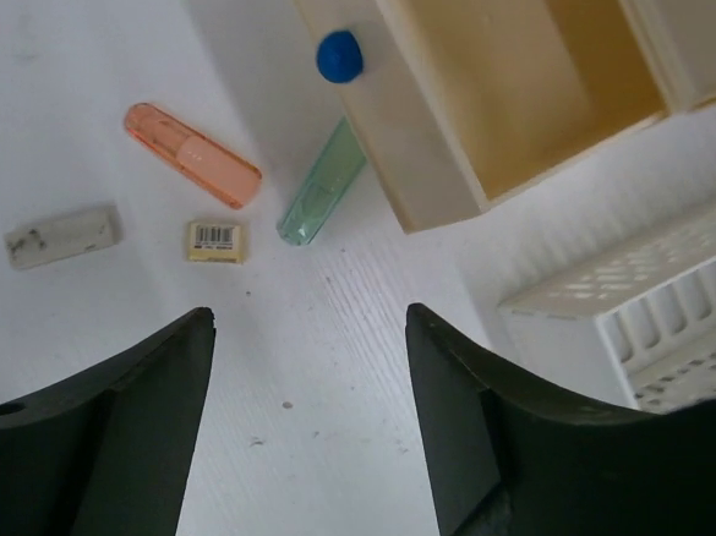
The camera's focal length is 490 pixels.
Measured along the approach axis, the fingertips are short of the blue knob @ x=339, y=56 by 3 in.
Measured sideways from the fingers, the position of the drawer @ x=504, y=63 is 4 in right.
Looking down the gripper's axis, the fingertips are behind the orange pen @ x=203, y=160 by 5 in.
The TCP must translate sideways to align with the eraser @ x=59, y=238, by 5 in left.
